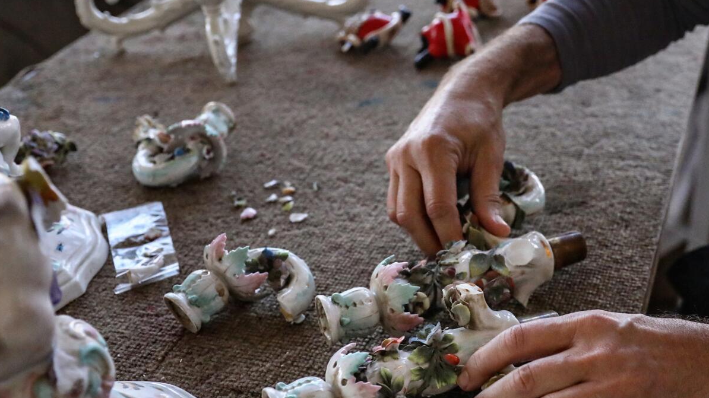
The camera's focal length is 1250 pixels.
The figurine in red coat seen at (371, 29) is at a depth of 1.3 m.
